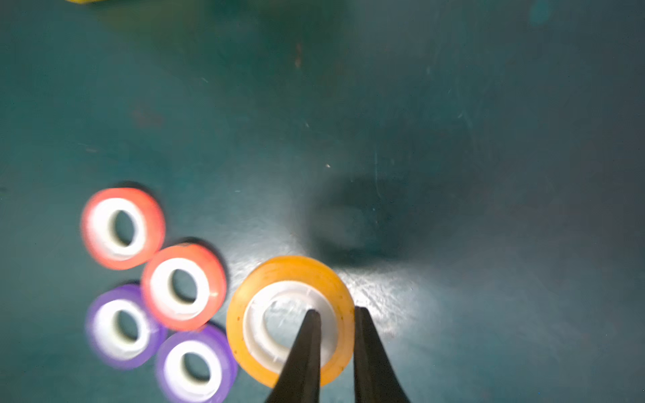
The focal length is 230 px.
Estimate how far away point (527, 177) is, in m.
0.14
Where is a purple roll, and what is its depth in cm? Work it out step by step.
Location: (124, 353)
Edges: (100, 295), (144, 362)
Span in pixels = √((144 - 100)² + (362 - 295)²) = 80 px
Physical span ≈ 5.4 cm
Depth = focal length · physical span / span in pixels = 230 · 5.4 / 80 = 15.5 cm
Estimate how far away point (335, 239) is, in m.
0.15
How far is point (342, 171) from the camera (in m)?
0.15
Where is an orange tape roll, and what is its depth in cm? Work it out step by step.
Location: (119, 256)
Edges: (122, 187), (122, 269)
Span in pixels = 269 - 187 = 82 px
Physical span ≈ 5.3 cm
Depth = focal length · physical span / span in pixels = 230 · 5.3 / 82 = 14.9 cm
